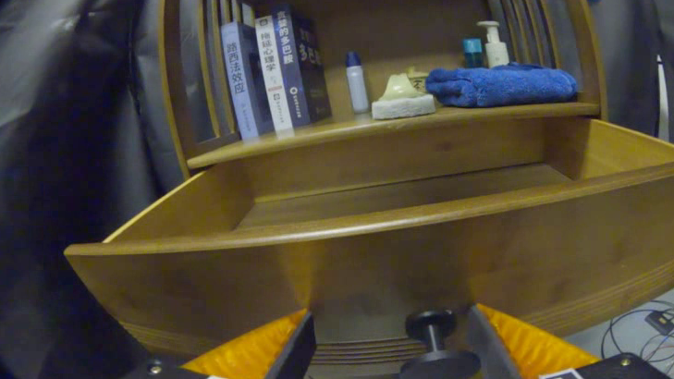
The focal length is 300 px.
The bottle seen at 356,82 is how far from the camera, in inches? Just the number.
21.1
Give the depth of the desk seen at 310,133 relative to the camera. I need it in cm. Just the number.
34.8
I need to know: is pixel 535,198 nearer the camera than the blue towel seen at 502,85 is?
yes
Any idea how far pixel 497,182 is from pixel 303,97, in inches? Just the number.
13.9
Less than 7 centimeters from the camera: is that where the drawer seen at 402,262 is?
no
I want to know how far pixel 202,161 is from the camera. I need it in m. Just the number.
0.371
